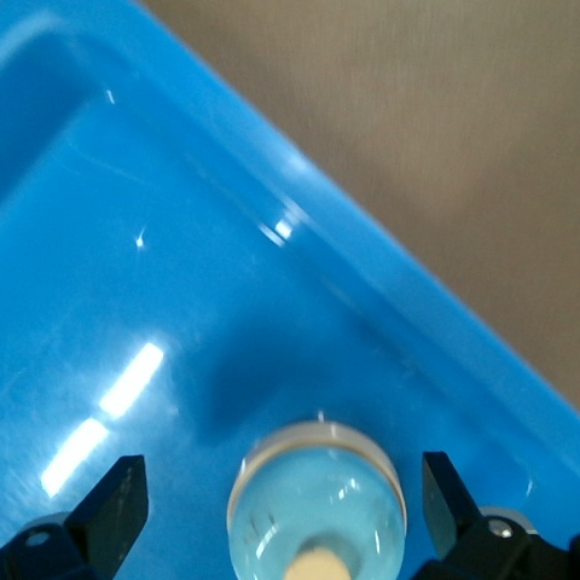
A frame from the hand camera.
Prompt: The distance from the gripper fingertips to the blue bell @ column 318, row 500 is what? Use cm. Return JSON.
Response: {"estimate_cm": 2.2}

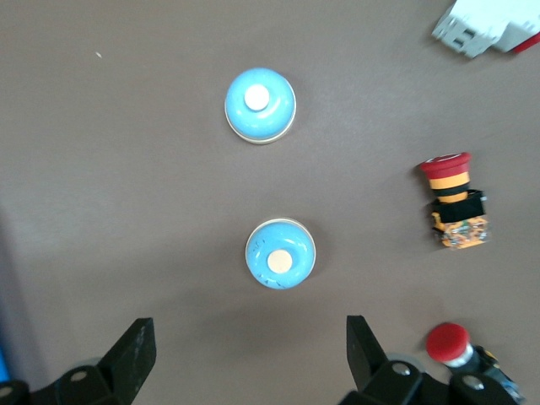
Prompt: The distance from the gripper fingertips to the red push button @ column 446, row 341 is what? Use cm. Return JSON.
Response: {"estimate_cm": 20.9}

